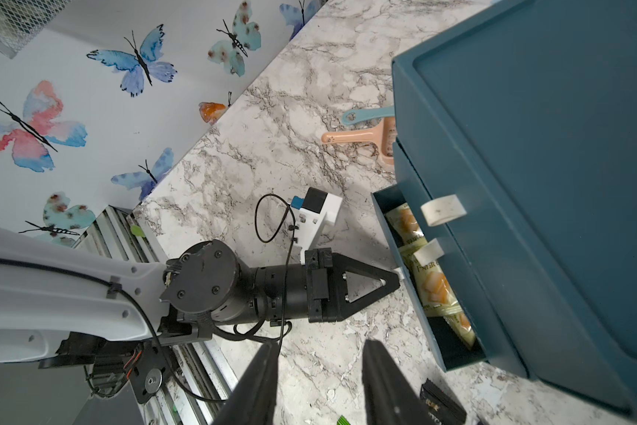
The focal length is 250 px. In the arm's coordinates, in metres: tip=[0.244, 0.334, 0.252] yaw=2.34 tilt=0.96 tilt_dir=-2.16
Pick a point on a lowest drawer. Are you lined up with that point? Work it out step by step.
Lowest drawer: at (465, 361)
Spot straight below the gripper: (373, 353)
Error right in the picture ~ 0.087 m
Error up in the picture ~ -0.005 m
Picture right, in the arm's axes = (cos(yaw), sin(yaw)) = (cos(2.34), sin(2.34)) = (-0.696, 0.718)
Picture up, in the arm's axes = (-sin(yaw), cos(yaw)) = (-0.718, -0.696)
Move = error right * picture right + error up * picture up = 0.087 * (-0.696, 0.718) + (-0.005) * (-0.718, -0.696) = (-0.057, 0.066) m
Target = tip + move = (0.244, 0.334) + (-0.057, 0.066) = (0.187, 0.400) m
Distance to move = sqrt((-0.057)**2 + 0.066**2) = 0.087 m
Lined up (within 0.02 m)? 0.087 >= 0.02, so no
